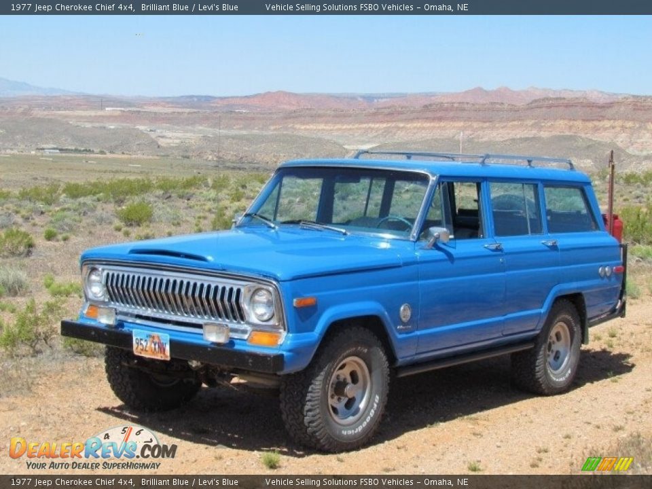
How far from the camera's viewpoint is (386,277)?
21.7 ft

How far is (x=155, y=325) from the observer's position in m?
6.45

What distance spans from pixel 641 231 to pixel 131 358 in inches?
695

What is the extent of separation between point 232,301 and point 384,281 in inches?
44.5

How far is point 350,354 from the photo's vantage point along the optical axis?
6383 millimetres

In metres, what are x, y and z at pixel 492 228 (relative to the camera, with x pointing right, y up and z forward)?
(1.36, 0.13, 7.84)

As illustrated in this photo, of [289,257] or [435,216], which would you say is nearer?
[289,257]

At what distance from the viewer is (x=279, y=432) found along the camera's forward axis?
698cm

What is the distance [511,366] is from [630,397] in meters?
1.06

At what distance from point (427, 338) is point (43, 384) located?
335cm

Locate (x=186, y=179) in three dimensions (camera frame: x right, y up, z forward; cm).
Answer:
(-716, 333, 4919)

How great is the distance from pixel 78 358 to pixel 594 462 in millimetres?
5119

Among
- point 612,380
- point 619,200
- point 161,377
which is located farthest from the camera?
point 619,200

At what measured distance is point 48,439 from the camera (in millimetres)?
6590

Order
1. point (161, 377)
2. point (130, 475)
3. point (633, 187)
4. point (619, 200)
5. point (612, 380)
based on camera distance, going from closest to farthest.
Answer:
point (130, 475) < point (161, 377) < point (612, 380) < point (619, 200) < point (633, 187)

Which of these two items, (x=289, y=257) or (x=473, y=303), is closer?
(x=289, y=257)

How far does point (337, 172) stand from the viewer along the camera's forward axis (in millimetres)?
7758

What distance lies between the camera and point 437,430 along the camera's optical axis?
7.25m

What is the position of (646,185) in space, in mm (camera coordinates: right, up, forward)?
(17609, 3268, 52688)

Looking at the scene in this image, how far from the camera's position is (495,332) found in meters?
7.68

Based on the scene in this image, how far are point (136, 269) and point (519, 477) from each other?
9.46ft

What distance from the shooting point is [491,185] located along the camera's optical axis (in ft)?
26.1

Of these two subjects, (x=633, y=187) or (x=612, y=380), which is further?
(x=633, y=187)
